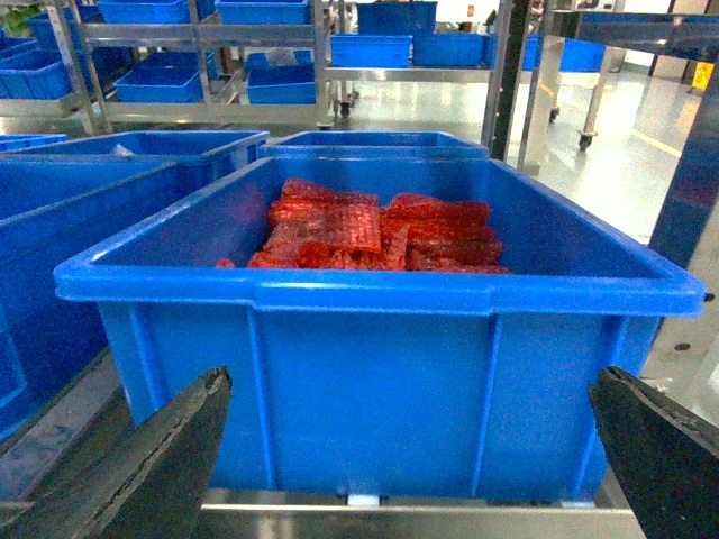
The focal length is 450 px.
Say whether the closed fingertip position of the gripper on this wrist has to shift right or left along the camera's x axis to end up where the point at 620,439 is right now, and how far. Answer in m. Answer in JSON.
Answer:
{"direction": "right", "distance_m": 0.042}

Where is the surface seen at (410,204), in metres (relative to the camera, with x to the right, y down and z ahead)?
(0.055, -0.096, 0.584)

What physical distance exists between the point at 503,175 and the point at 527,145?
1.226ft

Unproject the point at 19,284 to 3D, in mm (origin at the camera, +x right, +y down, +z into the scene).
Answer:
(-274, 4, 352)

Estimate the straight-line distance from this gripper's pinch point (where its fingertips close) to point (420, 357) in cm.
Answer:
15.0

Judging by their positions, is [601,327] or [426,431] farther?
[426,431]

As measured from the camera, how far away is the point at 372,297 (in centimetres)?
21.7

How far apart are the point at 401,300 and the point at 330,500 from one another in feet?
0.555

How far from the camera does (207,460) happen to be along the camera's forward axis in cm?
8.8

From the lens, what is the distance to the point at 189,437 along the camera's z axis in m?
0.079

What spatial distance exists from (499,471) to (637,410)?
22.4 centimetres

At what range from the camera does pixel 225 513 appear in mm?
273

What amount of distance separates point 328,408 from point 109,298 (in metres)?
0.134

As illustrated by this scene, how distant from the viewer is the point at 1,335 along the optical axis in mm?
337

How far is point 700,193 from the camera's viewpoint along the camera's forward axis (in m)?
0.328

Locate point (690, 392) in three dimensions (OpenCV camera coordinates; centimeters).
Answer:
(27.6, 9.7, 38.3)

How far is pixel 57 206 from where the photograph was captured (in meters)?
0.389

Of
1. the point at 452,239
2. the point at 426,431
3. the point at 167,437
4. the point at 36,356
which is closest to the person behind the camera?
the point at 167,437

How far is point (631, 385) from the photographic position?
9.2 cm

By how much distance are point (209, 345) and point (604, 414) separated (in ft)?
0.683

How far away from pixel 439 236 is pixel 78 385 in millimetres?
412

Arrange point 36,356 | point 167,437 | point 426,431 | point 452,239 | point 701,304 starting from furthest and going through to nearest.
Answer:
point 452,239 > point 36,356 > point 426,431 > point 701,304 > point 167,437

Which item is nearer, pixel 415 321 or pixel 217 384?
pixel 217 384

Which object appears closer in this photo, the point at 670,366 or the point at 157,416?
the point at 157,416

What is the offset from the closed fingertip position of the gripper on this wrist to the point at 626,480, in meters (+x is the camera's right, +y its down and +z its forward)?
(0.043, 0.017, -0.012)

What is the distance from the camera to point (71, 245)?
0.410 metres

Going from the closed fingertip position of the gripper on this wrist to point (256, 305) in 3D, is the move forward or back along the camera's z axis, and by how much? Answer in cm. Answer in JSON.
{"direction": "forward", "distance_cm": 12.3}
